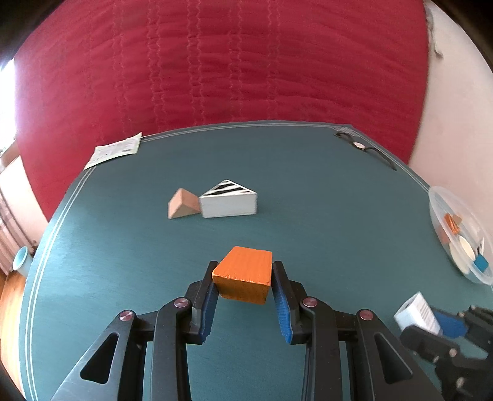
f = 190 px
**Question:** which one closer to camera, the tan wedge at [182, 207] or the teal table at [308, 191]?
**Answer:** The tan wedge, it seems.

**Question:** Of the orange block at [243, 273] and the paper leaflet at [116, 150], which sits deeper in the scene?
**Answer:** That's the paper leaflet.

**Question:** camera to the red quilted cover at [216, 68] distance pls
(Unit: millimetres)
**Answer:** Around 360 millimetres.

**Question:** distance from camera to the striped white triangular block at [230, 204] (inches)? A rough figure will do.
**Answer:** Depth: 8 inches.

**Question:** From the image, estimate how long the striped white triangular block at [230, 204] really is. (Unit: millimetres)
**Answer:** It's about 60 millimetres long.

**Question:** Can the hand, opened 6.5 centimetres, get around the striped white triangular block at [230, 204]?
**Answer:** yes

